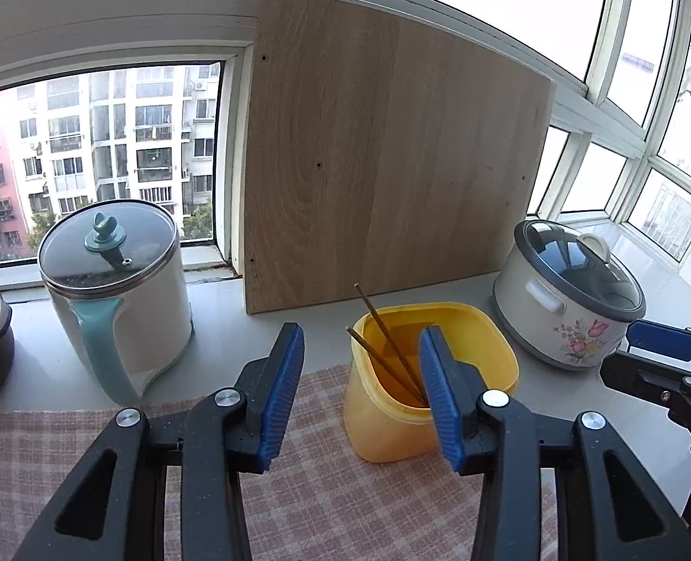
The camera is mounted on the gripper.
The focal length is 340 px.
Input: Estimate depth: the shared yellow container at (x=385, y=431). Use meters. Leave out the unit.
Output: 0.265
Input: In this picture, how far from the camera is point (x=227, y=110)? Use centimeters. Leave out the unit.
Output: 37.2
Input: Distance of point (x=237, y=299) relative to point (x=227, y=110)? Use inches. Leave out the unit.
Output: 10.4
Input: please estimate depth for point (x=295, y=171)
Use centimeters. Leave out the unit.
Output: 38.4
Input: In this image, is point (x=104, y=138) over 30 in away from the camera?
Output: no
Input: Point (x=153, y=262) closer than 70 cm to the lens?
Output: yes
